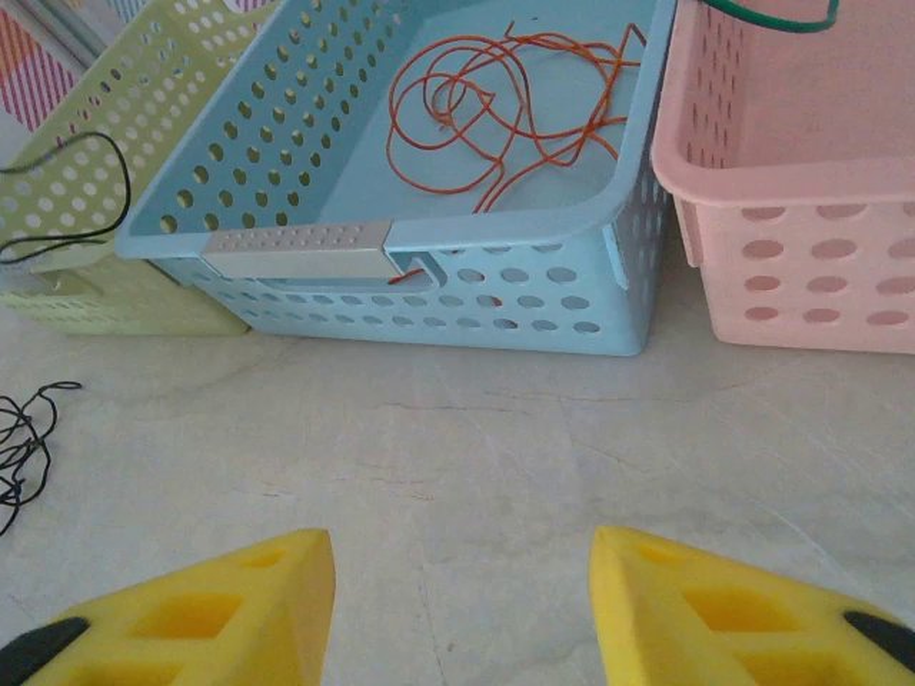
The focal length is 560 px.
Would a person facing the camera need to reach to their left to get the blue basket at pixel (278, 172)? Answer in JSON. -> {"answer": "no"}
To push the blue basket at pixel (278, 172) off the nearer of the photo's left and right edges, which side of it do I poke, left or right? Answer in JSON. -> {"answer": "right"}
